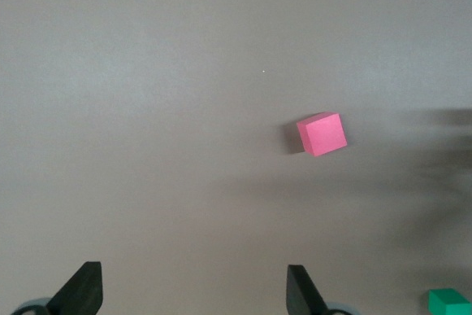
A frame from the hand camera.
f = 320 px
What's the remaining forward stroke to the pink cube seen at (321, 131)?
0.384m
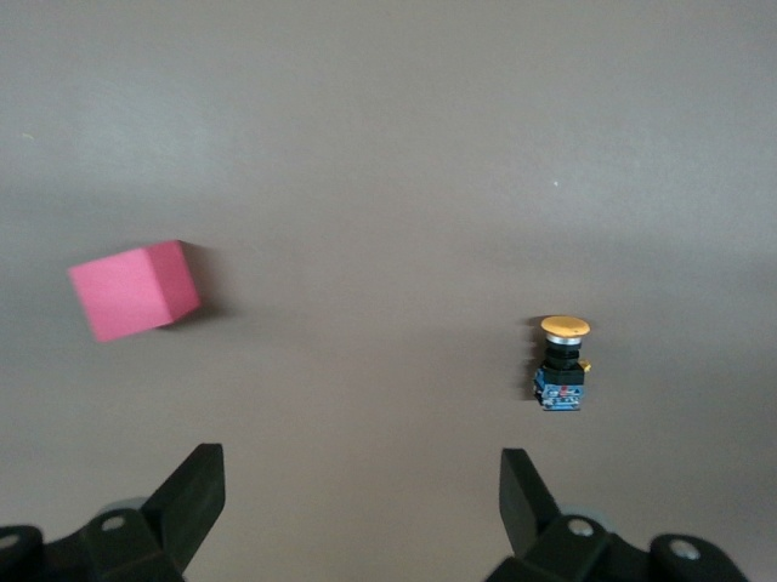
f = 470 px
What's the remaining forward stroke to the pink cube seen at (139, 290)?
0.181m
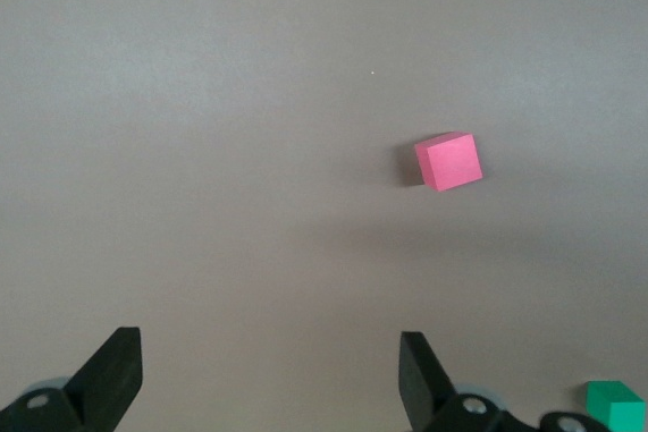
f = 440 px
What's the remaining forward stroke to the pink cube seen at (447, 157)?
0.396m
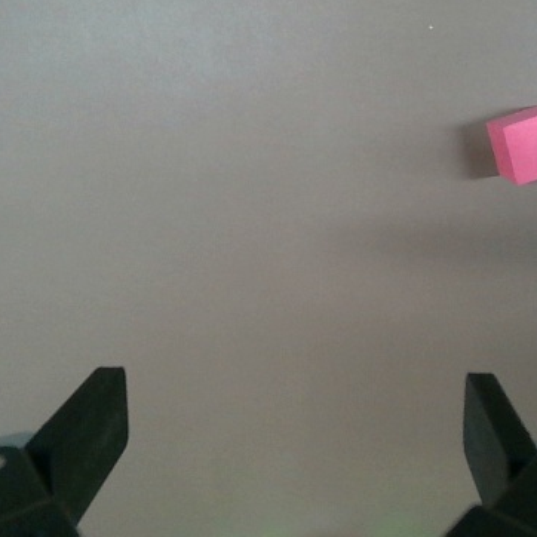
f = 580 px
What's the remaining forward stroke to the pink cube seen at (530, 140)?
0.389m
